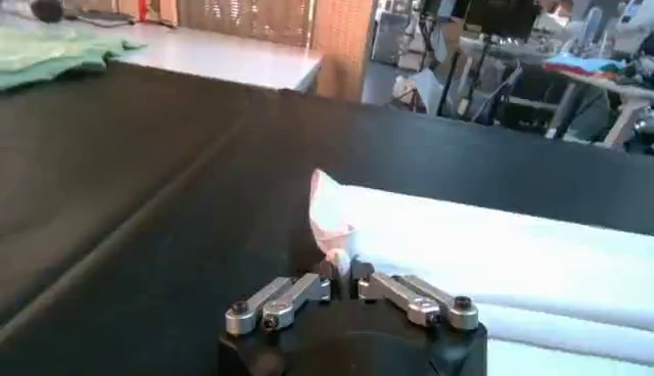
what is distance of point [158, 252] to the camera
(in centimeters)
22.1 cm
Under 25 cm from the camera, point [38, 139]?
Nope
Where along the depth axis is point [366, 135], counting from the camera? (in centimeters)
45.0 cm
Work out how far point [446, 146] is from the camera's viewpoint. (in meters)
0.445 m
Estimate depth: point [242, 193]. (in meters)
0.293 m
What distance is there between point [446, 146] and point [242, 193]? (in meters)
0.283 m
